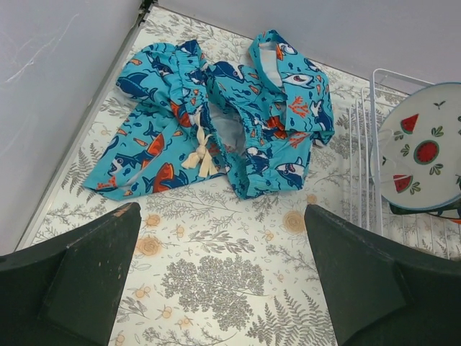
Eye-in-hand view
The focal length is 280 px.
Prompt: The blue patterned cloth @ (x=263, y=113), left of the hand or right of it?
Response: right

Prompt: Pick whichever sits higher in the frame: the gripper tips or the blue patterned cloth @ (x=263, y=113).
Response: the blue patterned cloth @ (x=263, y=113)

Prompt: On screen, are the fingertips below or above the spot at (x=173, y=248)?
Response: above

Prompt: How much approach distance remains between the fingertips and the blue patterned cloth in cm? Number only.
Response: 33.4

